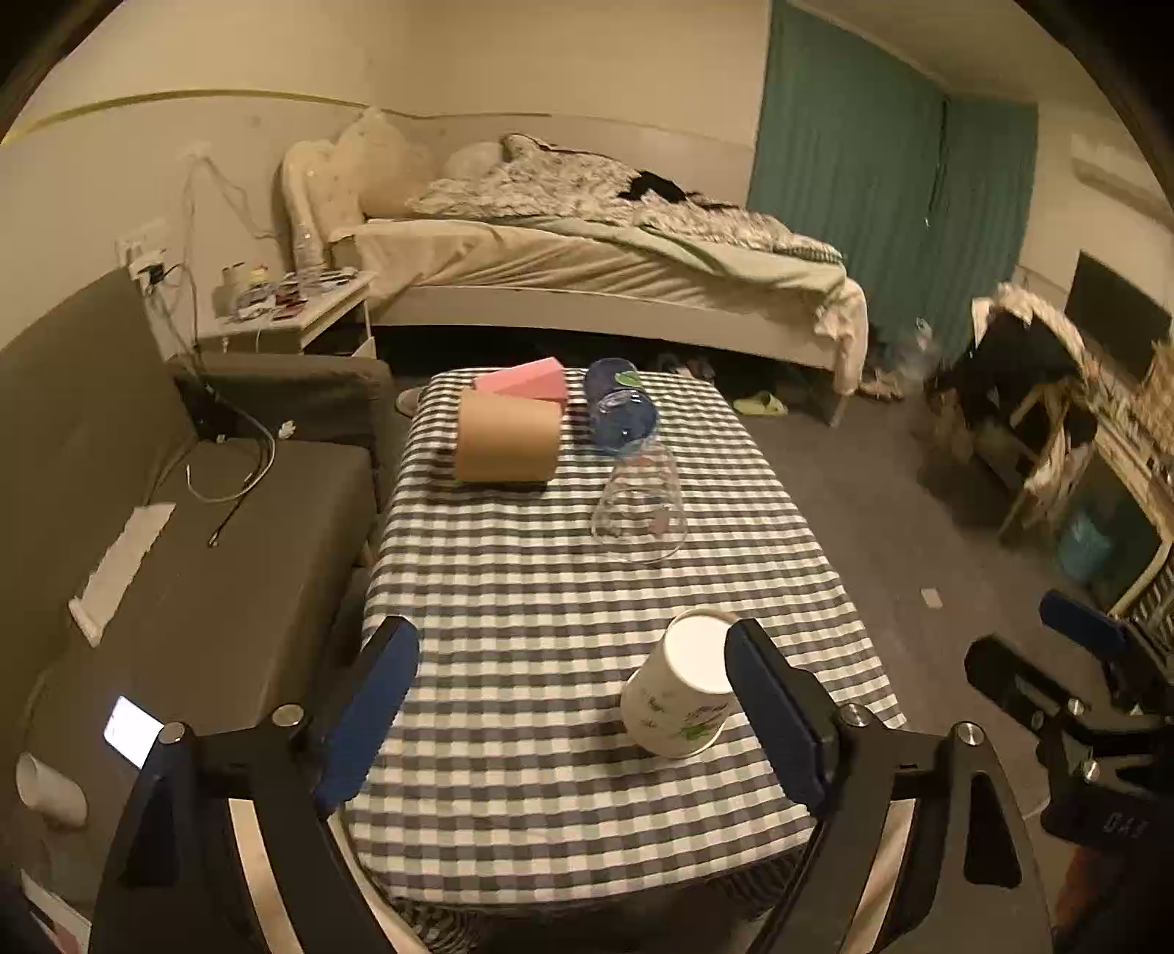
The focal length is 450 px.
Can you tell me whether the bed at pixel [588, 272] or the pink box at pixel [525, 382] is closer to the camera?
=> I'd say the pink box.
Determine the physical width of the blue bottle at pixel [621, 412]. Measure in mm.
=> Around 68 millimeters, I'd say.
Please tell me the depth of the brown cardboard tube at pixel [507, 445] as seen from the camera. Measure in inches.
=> Depth: 14.7 inches.
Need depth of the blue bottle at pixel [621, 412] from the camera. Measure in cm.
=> The depth is 44.2 centimeters.
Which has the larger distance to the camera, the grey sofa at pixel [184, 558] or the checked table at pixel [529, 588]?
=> The grey sofa, I'd say.
